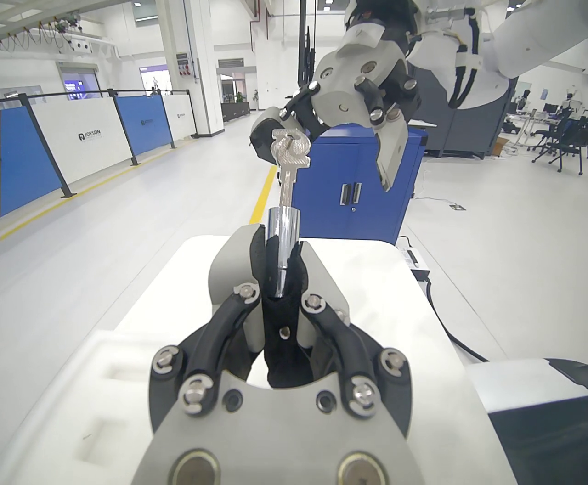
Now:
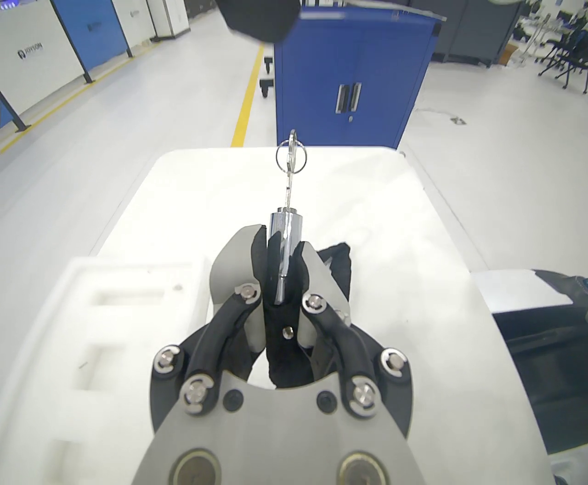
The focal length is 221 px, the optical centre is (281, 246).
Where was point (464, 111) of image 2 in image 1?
[462, 198]
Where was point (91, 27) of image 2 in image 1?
[144, 122]
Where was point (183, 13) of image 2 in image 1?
[220, 117]
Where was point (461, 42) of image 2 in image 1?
[453, 140]
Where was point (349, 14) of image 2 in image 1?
[352, 131]
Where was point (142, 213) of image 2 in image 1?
[162, 290]
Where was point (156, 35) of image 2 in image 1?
[196, 132]
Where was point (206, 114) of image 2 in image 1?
[230, 197]
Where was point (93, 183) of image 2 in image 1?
[121, 250]
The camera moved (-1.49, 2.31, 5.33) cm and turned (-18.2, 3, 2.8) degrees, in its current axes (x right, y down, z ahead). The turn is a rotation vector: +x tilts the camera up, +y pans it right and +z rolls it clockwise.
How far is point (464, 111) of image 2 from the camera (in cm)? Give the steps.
Match in image 1: (462, 198)
Lens distortion: too large to triangulate
Depth ≈ 207.7 cm
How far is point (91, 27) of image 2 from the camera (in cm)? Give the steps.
Match in image 1: (144, 122)
Lens distortion: too large to triangulate
Depth ≈ 286.4 cm
